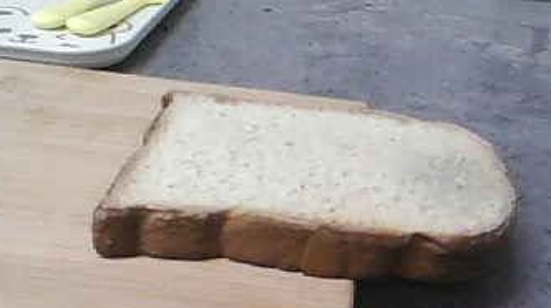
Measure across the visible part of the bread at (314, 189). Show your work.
Physical span ≈ 13.6 cm
Edges: (120, 172), (515, 207)
Span in pixels = √((515 - 120)² + (207 - 172)²) = 397 px
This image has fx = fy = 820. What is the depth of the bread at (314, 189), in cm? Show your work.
Depth = focal length × physical span / span in pixels = 820 × 13.6 / 397 = 28.1 cm
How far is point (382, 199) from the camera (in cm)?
27.9
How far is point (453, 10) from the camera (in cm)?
65.5
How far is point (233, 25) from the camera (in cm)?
57.2
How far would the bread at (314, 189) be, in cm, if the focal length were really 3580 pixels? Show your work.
Depth = focal length × physical span / span in pixels = 3580 × 13.6 / 397 = 122.6 cm
